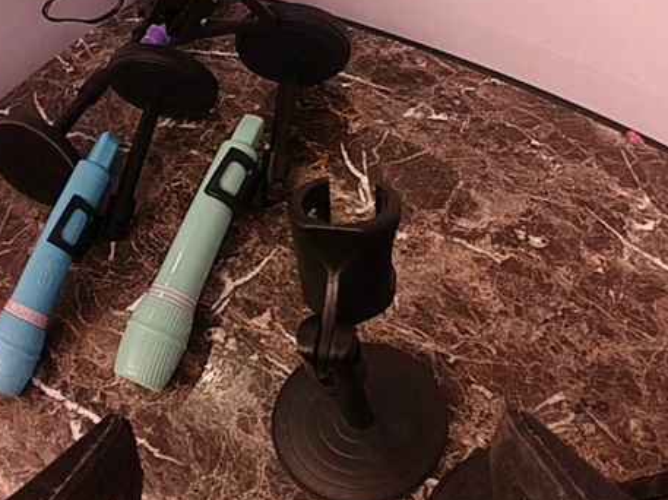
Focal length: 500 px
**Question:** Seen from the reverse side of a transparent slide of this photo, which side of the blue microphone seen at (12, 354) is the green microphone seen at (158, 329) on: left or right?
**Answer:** Left

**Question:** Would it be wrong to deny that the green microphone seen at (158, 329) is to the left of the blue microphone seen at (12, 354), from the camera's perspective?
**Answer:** No

